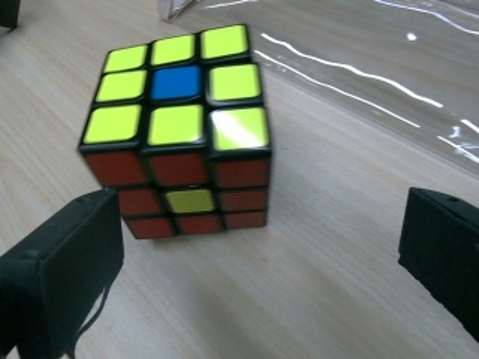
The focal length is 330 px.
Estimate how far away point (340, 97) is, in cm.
17.0
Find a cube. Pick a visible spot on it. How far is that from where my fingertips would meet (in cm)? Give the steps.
Where the fingertips would meet: at (258, 198), depth ≈ 11.2 cm
Cube: at (178, 126), depth ≈ 9.7 cm
Ahead = object depth − fingertip depth = 9.7 − 11.2 = -1.5 cm
Right of the fingertips ≈ -2.5 cm
Down from the fingertips ≈ -2.2 cm
Total distance = √(ahead² + right² + down²) = √((-1.5)² + (-2.5)² + (-2.2)²) = 3.7 cm
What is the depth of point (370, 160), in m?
0.149
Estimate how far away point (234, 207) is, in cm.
12.0
